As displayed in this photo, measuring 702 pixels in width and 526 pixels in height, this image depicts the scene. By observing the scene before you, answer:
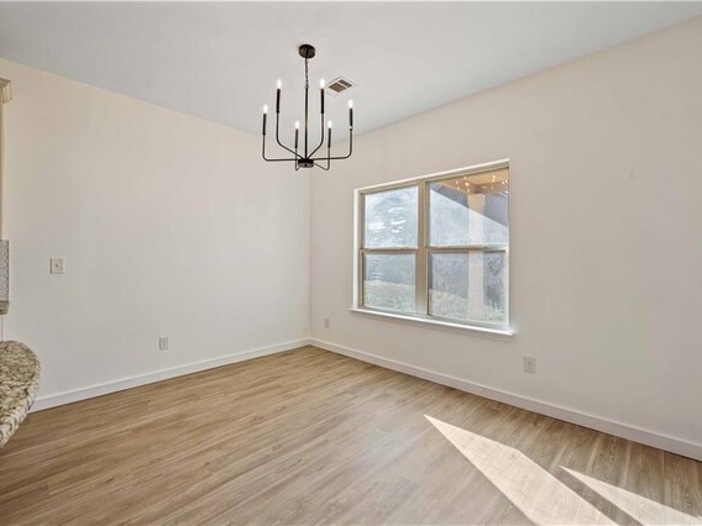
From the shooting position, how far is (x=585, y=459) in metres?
2.15

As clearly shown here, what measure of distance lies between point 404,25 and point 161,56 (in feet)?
5.69

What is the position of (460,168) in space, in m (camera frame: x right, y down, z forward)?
(1.01, -0.87, 3.29)

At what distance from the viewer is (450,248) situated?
11.4ft

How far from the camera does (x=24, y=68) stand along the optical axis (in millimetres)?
2629

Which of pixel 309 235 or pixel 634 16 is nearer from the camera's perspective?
pixel 634 16

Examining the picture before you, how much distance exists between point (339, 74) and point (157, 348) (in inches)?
117

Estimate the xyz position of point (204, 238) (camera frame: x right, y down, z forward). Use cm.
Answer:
(-155, -26, 371)

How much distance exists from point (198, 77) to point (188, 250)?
162cm

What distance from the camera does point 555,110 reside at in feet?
8.91

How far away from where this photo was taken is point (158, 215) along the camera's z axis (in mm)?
3369

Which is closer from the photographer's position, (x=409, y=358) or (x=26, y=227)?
(x=26, y=227)

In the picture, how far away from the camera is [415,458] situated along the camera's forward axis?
2.15m

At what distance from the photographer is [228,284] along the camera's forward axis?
3.91m

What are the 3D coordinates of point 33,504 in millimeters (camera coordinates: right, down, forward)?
(-1557, 1186, 1701)

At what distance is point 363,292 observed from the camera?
4.30 m

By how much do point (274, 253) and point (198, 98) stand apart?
1.88 m

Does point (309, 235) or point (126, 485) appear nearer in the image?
point (126, 485)

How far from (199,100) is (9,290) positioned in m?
2.15

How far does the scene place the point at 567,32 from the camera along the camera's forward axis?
2.32 m

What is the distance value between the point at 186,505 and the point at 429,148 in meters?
3.34

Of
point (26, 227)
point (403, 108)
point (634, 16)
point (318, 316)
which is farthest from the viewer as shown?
point (318, 316)

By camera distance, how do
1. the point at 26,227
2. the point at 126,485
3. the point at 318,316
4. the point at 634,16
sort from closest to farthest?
the point at 126,485, the point at 634,16, the point at 26,227, the point at 318,316
